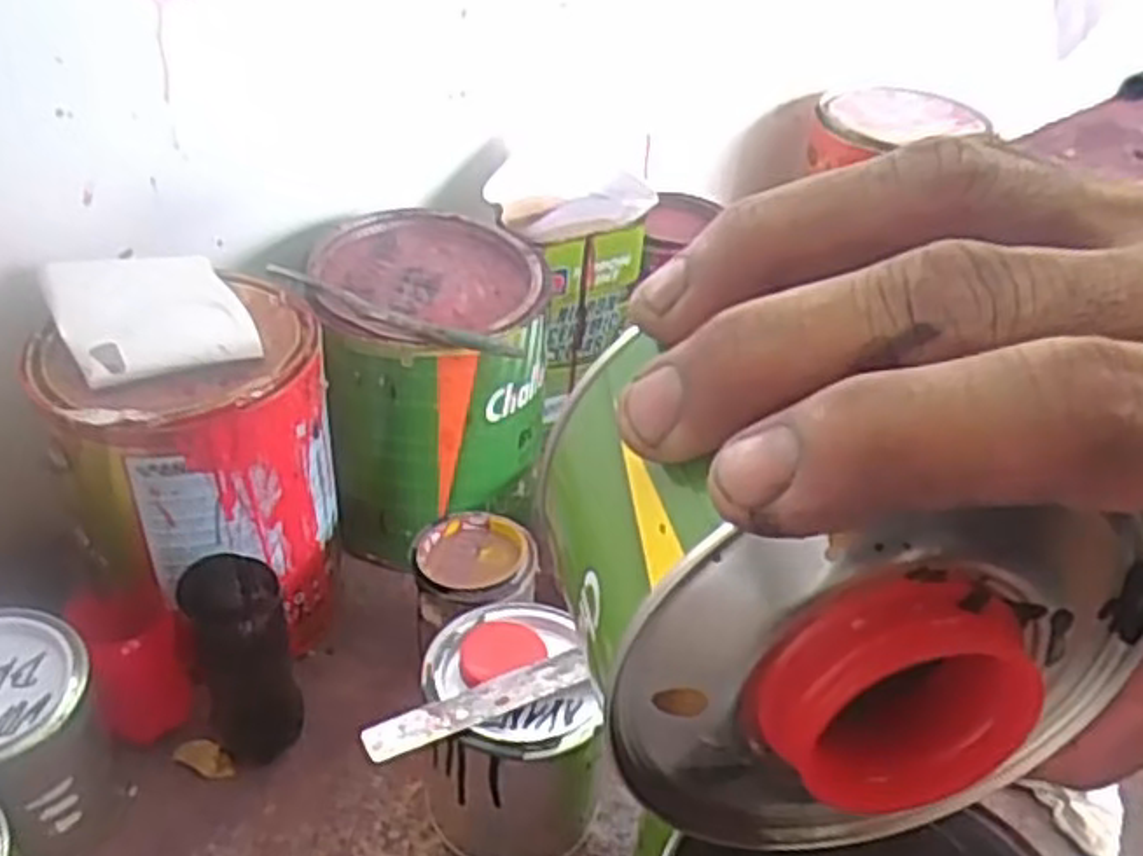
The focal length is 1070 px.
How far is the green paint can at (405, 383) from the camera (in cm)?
75.1
